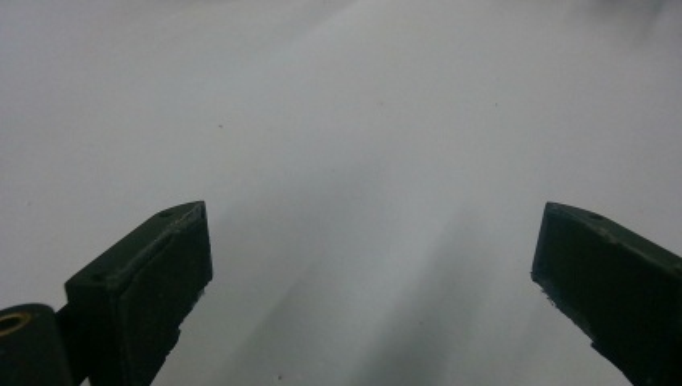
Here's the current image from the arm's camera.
For this image, is the surface at x=325, y=201 less than 9 in away from the camera?
Answer: yes
For this image, is the surface at x=145, y=203 less than 2.4 in away from the camera?
Answer: no
For this image, is the surface at x=431, y=361 less than 7.1 in away from the camera?
Answer: yes
